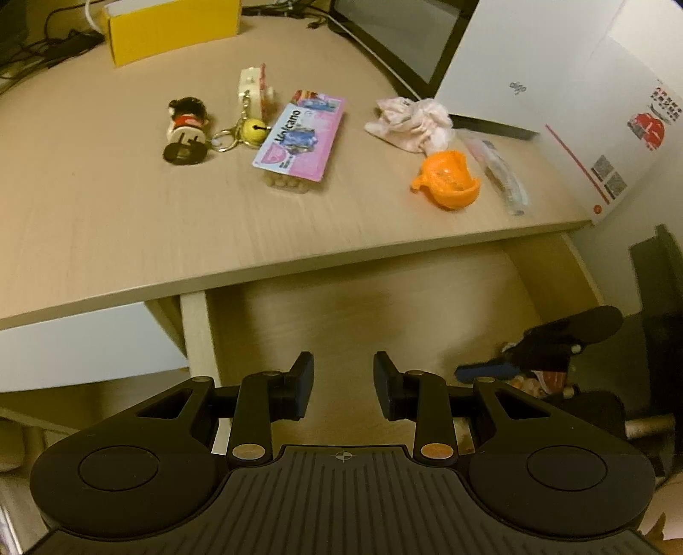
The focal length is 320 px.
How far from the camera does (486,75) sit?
248mm

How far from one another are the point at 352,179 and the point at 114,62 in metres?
0.38

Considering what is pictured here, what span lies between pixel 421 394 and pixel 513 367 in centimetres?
18.2

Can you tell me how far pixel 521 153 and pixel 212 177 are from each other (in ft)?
1.15

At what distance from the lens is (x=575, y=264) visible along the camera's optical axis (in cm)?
30.9

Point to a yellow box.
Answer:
(170, 30)

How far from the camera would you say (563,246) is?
321mm

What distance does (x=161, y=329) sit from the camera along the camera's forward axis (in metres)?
0.20

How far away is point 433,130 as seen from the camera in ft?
0.79

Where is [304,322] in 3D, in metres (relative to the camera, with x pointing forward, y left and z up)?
(0.296, 0.037, -0.038)

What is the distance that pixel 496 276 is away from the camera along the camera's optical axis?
38.4cm

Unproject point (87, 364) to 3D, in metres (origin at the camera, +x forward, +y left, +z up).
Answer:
(0.203, 0.221, -0.071)

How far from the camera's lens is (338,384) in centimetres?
27.6

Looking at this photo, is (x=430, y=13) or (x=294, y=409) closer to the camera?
(x=294, y=409)

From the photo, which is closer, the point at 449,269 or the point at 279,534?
the point at 279,534

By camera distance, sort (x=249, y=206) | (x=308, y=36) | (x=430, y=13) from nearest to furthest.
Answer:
(x=249, y=206)
(x=430, y=13)
(x=308, y=36)

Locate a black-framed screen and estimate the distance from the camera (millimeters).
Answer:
(401, 38), 283 millimeters

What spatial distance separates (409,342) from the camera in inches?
12.24

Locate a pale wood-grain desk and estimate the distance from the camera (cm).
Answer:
(127, 222), 16.9 cm

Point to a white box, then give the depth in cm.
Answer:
(576,94), 27.5 cm

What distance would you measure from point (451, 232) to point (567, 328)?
0.380 feet
